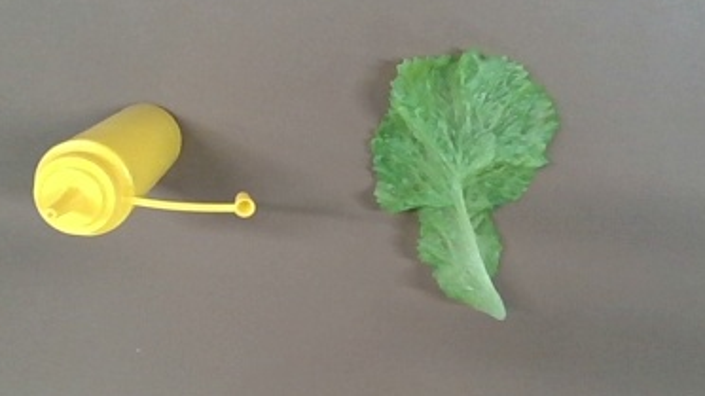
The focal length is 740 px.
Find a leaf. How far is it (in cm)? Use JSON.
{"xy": [467, 131], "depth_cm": 46.4}
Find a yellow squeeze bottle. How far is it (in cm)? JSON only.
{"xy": [95, 177], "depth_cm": 33.9}
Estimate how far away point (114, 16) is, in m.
0.463
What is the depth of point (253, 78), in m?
0.473
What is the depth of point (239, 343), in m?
0.525
